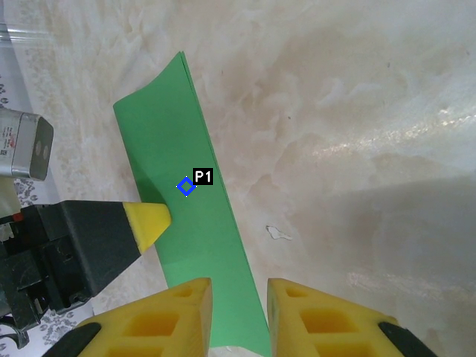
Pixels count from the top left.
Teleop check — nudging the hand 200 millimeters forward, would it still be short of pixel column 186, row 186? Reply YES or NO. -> NO
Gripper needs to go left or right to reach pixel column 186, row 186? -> left
